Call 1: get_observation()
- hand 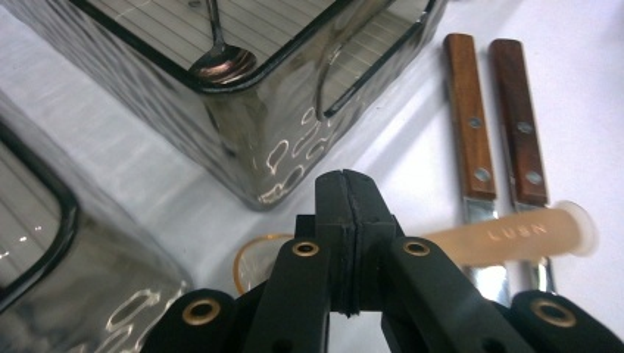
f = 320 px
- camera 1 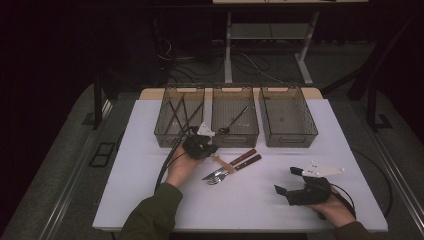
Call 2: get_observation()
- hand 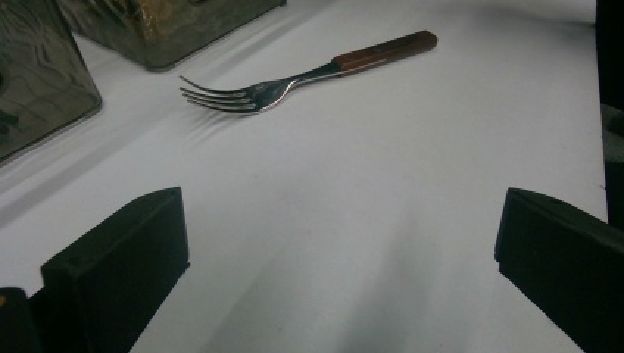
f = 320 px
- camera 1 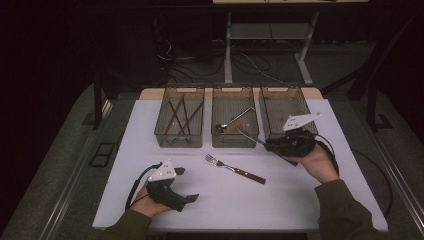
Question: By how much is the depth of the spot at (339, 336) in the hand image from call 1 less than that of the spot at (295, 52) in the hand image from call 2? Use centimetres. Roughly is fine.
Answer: 12 centimetres

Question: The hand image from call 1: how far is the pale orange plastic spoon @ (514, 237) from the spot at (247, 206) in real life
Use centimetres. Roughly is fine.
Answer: 10 centimetres

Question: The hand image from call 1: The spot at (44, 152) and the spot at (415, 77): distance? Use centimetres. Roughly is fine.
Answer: 19 centimetres

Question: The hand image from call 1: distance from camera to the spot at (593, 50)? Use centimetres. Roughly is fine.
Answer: 19 centimetres

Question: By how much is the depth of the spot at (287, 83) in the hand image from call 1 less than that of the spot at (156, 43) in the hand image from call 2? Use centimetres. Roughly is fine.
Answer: 11 centimetres

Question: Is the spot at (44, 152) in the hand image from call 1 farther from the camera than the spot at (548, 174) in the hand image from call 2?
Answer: nope

